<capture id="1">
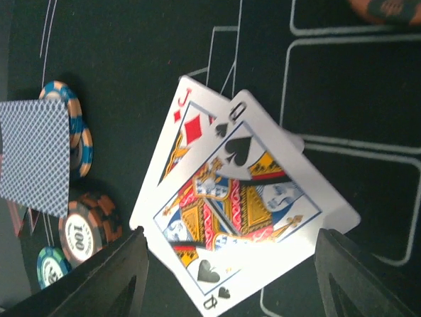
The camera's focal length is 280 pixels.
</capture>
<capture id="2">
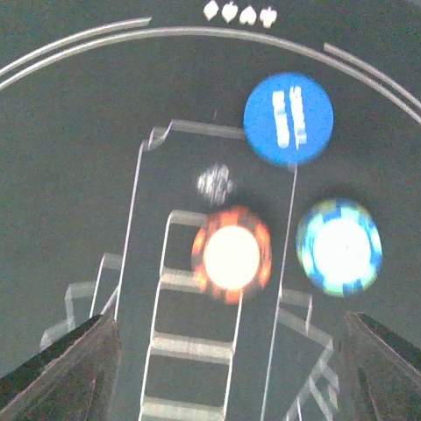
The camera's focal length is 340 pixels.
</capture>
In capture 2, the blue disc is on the right.
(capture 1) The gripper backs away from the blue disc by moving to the right.
